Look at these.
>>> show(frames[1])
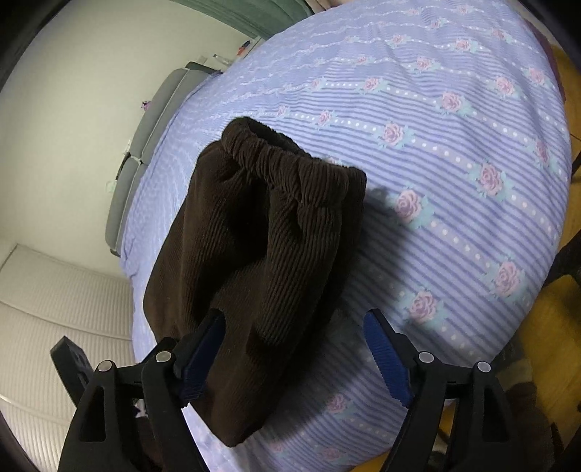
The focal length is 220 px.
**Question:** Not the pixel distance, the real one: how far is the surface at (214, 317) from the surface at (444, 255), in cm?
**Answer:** 13.5 centimetres

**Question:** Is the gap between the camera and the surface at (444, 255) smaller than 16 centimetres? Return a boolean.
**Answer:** True

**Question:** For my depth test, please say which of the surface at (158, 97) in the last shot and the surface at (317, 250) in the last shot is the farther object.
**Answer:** The surface at (158, 97) in the last shot sits farther back.

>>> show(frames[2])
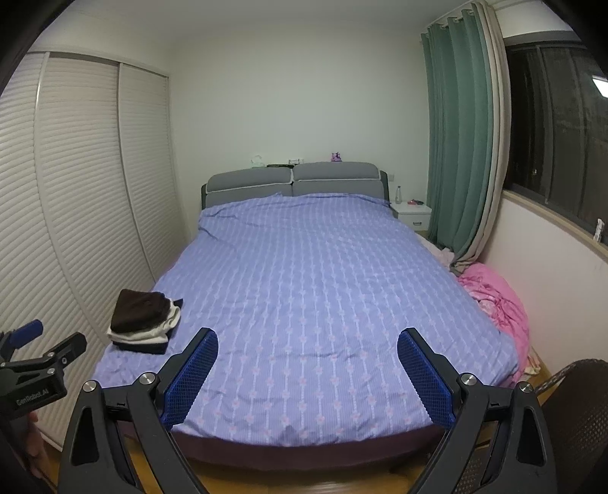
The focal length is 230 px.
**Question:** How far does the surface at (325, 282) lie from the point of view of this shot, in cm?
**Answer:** The camera is 110.6 centimetres from the surface at (325, 282).

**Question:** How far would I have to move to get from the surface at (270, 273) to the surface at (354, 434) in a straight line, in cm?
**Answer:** They're about 86.5 centimetres apart.

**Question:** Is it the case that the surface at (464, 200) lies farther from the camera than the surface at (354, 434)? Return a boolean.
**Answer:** True

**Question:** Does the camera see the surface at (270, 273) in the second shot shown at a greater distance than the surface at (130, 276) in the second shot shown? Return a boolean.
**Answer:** False

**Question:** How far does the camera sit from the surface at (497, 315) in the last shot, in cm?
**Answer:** I'd estimate 112.4 centimetres.

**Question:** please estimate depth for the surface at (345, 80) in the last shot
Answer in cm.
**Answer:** It's 179.7 centimetres away.

